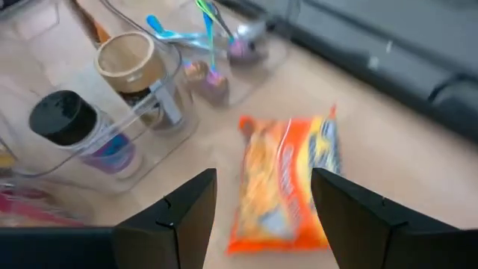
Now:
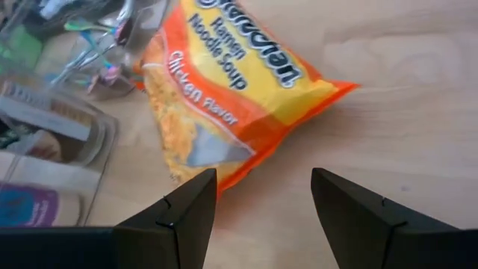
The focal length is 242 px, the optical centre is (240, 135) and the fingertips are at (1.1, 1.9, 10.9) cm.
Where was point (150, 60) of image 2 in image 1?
[270, 137]
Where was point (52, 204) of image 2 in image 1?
[131, 156]
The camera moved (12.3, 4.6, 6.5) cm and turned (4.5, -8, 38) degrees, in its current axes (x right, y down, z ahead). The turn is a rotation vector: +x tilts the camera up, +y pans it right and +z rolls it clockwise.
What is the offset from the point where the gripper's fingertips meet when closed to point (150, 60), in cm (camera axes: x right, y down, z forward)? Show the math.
Match in image 1: (270, 137)
Lens distortion: small
Without the rotation = (270, 137) rotated by (-4.5, 8, -38) degrees = (304, 125)
Disparity in x = 304 - 150 = 154 px
Pixels from centre = 304 - 240 = 64 px
Depth = (focal length * move right - pixels from centre * move ahead) / disparity = (242 * 12.3 - 64 * 6.5) / 154 = (2976.6 - 416) / 154 = 2560.6 / 154 = 16.6 cm
Right of the camera = (x - centre x) * depth / focal length = (150 - 240) * 16.6 / 242 = -6.2 cm
Down from the camera = (y - centre y) * depth / focal length = (60 - 135) * 16.6 / 242 = -5.1 cm
From the fingertips = (right, down, depth) - fingertips = (-6.2, -5.1, 16.6) - (1.1, 1.9, 10.9) = (-7.3, -7.0, 5.7) cm
Between the fingers? no
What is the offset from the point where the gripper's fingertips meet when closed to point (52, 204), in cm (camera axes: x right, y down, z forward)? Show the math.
Match in image 1: (131, 156)
Lens distortion: small
Without the rotation = (131, 156) rotated by (-4.5, 8, -38) degrees = (206, 224)
Disparity in x = 206 - 52 = 154 px
Pixels from centre = 206 - 240 = -34 px
Depth = (focal length * move right - pixels from centre * move ahead) / disparity = (242 * 12.3 - (-34) * 6.5) / 154 = (2976.6 - (-221)) / 154 = 3197.6 / 154 = 20.8 cm
Right of the camera: about -16.3 cm
Down from the camera: about 6.0 cm
From the fingertips = (right, down, depth) - fingertips = (-16.3, 6.0, 20.8) - (1.1, 1.9, 10.9) = (-17.4, 4.1, 9.9) cm
Between the fingers? no
